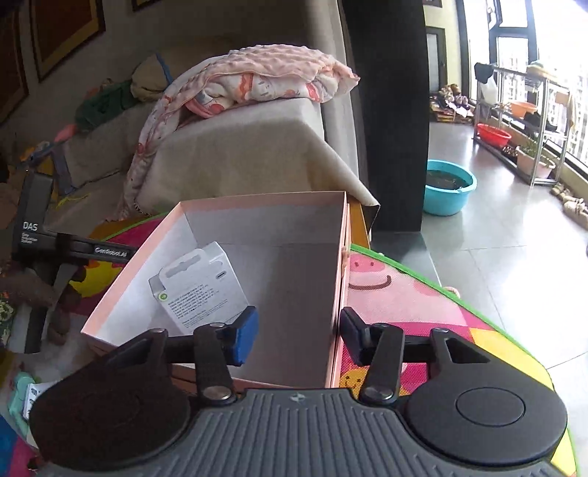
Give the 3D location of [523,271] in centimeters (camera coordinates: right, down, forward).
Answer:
(93.6, 10.0, 85.2)

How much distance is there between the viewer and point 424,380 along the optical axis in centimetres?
17.0

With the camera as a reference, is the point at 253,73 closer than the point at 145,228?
Yes

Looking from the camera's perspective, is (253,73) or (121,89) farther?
(121,89)

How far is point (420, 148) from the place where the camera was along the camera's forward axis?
85.9 cm

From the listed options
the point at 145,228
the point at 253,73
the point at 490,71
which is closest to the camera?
the point at 253,73

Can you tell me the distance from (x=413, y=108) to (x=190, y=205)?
80.0 centimetres

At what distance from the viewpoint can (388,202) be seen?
100.9 centimetres

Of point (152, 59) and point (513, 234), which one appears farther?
point (513, 234)

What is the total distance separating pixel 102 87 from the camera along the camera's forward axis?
88.5cm

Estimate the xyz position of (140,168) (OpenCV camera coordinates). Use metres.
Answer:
(-0.303, -0.153, 0.450)

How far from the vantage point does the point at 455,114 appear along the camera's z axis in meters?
2.361

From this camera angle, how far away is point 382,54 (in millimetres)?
640

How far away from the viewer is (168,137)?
38.5 centimetres

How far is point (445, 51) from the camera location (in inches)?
90.81

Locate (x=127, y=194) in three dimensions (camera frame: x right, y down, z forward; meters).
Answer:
(-0.348, -0.110, 0.476)

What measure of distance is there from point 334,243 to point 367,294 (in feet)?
0.251

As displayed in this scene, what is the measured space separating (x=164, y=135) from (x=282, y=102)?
0.684 feet

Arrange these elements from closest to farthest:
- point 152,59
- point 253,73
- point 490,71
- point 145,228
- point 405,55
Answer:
point 253,73 < point 145,228 < point 405,55 < point 152,59 < point 490,71

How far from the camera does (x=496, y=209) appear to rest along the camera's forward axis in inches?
46.67

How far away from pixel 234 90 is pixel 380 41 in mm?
560

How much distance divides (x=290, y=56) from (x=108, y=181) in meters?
0.931

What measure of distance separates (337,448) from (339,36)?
2.456ft
